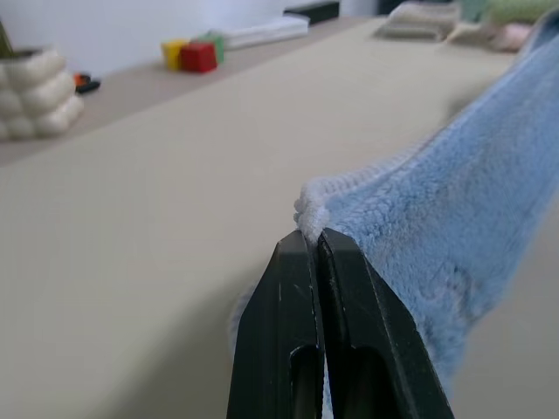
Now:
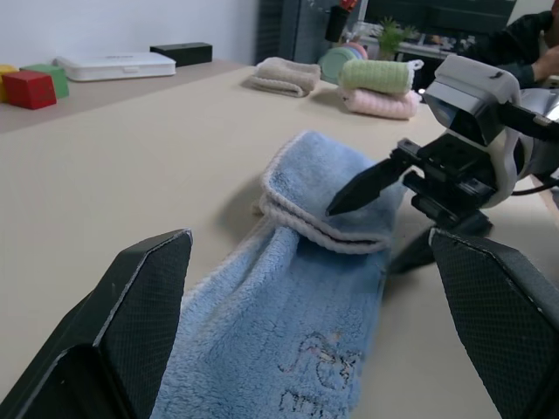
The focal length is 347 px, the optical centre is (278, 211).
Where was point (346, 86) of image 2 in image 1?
[495, 22]
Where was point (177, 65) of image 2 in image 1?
[310, 25]
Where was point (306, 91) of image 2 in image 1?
[443, 34]
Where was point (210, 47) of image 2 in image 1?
[337, 4]
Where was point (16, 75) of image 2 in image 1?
[189, 47]
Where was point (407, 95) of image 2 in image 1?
out of view
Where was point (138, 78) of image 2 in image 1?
[276, 41]
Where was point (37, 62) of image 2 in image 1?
[197, 34]
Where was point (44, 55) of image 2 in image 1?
[199, 29]
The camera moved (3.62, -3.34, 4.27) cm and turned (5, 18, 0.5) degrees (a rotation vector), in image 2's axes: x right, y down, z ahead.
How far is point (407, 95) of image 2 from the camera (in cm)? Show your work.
Match in image 1: out of view, so can't triangulate
Estimated depth ≈ 60.8 cm
